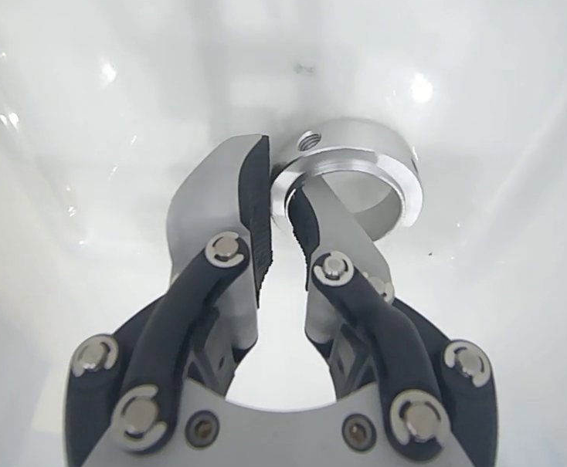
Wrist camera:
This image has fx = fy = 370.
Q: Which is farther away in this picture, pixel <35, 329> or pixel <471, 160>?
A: The more distant is pixel <35, 329>.
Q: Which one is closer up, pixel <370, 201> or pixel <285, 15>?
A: Pixel <285, 15> is nearer the lens.
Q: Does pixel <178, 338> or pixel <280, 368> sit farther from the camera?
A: My answer is pixel <280, 368>.
